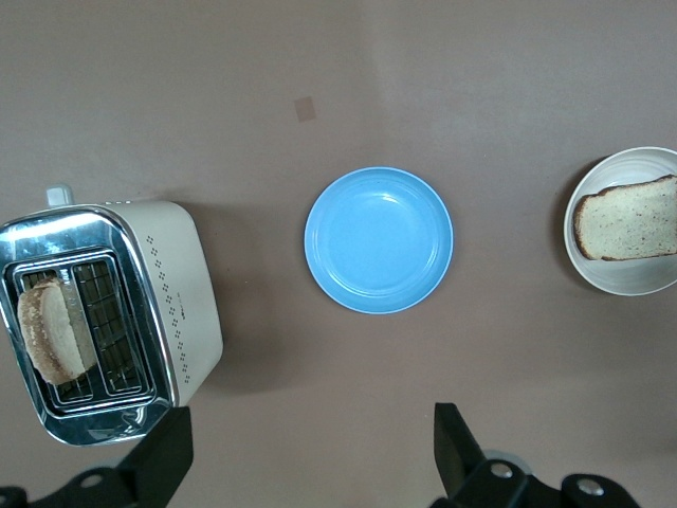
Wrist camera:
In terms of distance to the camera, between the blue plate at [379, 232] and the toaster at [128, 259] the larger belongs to the blue plate.
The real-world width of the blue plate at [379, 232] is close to 199 millimetres.
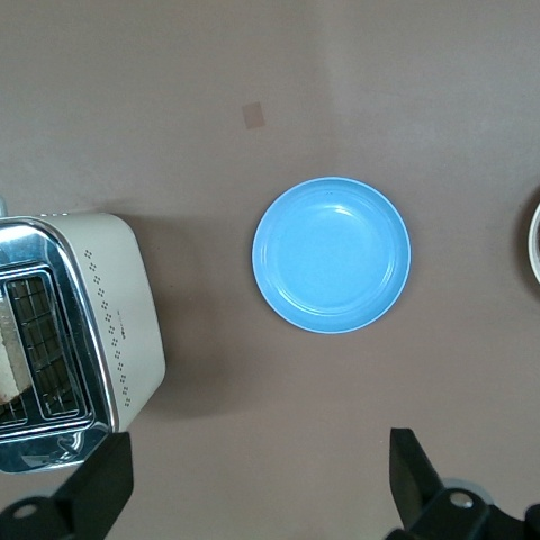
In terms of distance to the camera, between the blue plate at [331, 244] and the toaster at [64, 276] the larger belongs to the blue plate.
